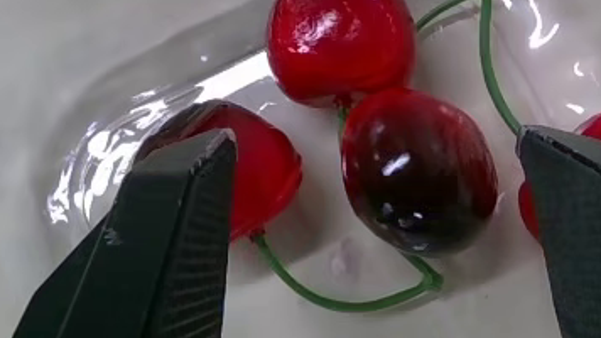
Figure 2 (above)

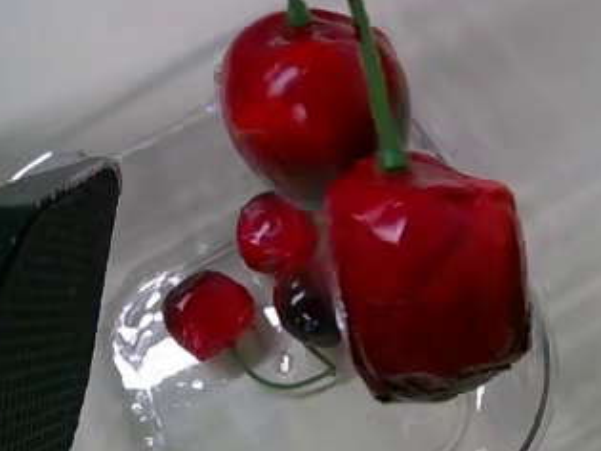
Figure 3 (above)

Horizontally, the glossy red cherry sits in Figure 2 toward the right.
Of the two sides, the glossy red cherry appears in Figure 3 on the left.
